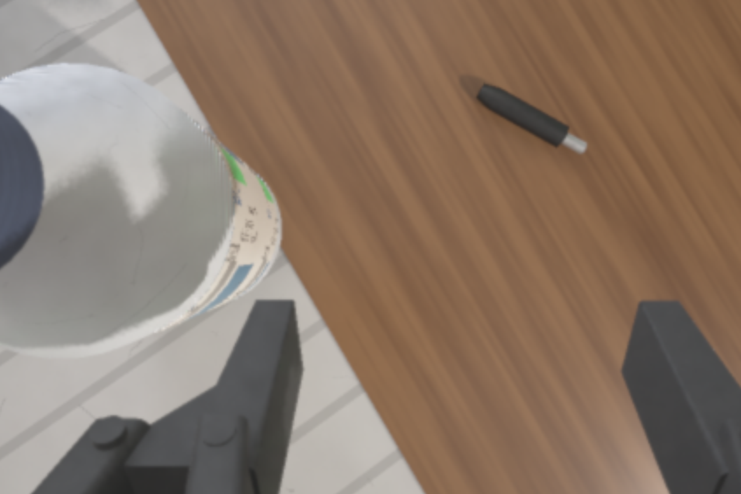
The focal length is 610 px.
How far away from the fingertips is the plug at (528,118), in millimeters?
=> It measures 163 millimeters.
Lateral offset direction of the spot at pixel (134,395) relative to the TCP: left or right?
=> Confirmed: left.
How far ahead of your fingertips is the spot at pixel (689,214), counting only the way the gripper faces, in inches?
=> 5.8 inches along the approach axis.
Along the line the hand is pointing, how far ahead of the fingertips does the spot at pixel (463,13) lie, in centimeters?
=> About 19.1 centimeters along the axis.
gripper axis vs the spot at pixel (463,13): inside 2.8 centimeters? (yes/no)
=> yes
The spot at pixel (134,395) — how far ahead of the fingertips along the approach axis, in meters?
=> 0.085 meters along the approach axis.
